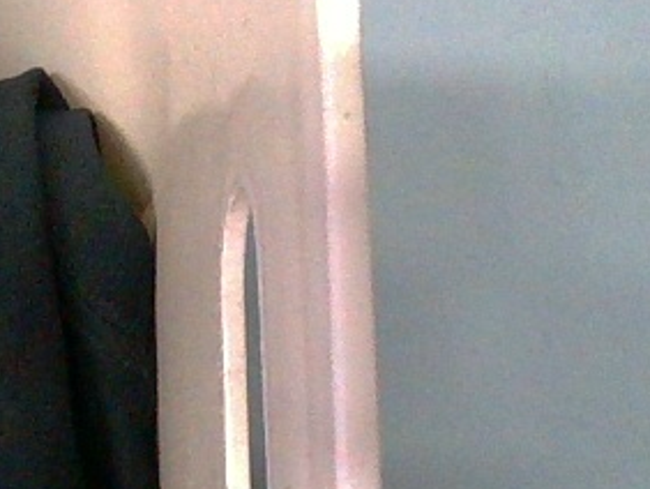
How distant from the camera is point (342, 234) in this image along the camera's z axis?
2.70 inches

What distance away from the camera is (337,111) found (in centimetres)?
7.0

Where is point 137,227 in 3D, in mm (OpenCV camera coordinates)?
(-41, -4, 197)

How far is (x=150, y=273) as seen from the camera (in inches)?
7.70

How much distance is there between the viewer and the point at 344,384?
6.7cm

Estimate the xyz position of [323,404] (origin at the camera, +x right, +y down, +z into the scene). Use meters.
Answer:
(0.000, 0.012, 0.070)

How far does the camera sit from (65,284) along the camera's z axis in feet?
0.621

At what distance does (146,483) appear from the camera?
186 mm

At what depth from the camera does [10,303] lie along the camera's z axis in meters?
0.180

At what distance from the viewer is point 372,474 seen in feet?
0.216

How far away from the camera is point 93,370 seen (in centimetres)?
18.6

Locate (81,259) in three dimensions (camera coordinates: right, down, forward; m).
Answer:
(-0.051, 0.003, 0.190)
